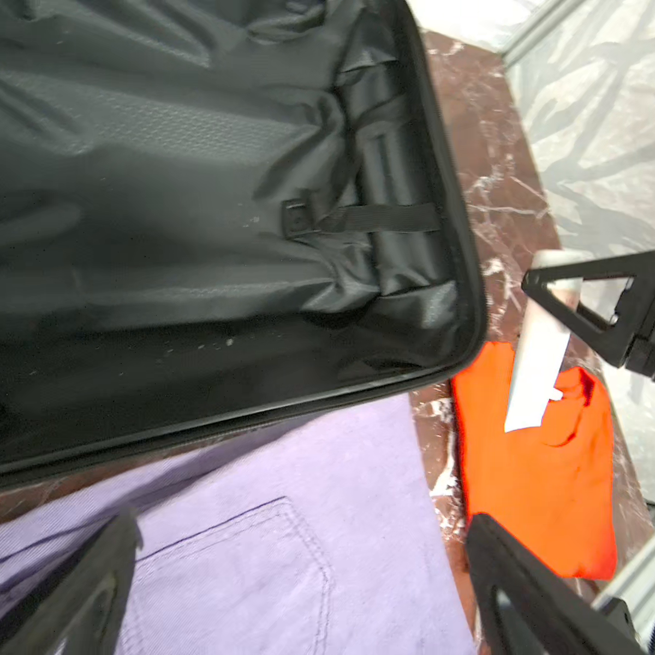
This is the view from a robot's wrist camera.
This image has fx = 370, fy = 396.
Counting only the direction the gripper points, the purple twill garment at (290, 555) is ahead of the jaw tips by 97 millimeters.
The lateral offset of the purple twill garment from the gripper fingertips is 6 millimeters left.
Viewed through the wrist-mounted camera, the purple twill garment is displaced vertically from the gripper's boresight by 156 millimeters down.
